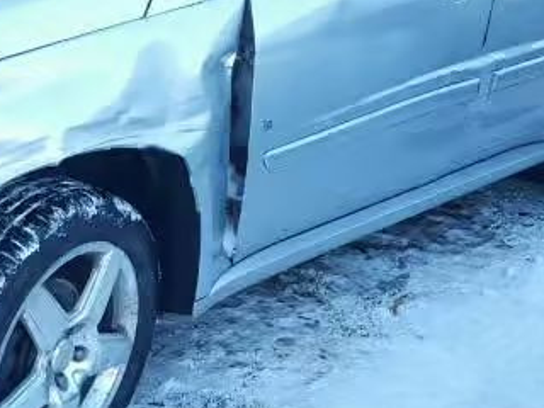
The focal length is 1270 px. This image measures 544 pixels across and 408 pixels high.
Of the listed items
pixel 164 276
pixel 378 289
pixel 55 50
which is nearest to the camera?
pixel 55 50

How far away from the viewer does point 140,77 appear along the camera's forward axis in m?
2.62

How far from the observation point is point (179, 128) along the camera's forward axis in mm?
2722

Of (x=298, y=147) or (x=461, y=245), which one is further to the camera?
(x=461, y=245)

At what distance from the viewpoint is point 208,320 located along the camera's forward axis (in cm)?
359

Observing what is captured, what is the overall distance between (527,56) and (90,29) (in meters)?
1.77

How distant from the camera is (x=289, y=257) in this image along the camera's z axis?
319cm

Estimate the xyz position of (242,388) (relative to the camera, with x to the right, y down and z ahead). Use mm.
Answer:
(-77, 472, 3260)

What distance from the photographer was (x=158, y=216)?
9.49 ft

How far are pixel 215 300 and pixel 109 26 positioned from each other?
2.52 feet

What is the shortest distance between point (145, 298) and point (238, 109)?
18.5 inches

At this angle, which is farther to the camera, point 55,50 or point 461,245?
point 461,245

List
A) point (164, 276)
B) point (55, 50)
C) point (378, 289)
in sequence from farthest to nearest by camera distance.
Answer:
point (378, 289), point (164, 276), point (55, 50)

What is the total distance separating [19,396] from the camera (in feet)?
8.48

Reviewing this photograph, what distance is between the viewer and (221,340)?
3.49m

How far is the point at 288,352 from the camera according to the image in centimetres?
346

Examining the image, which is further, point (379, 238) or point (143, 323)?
point (379, 238)

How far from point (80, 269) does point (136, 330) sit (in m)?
0.22

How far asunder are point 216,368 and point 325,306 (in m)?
0.51

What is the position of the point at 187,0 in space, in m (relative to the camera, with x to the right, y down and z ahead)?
(-0.18, -0.44, 2.73)

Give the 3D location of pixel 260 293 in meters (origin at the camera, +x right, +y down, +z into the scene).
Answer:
(-0.03, 0.26, 3.78)

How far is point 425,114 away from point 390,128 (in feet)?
0.59

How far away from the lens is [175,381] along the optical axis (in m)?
3.26
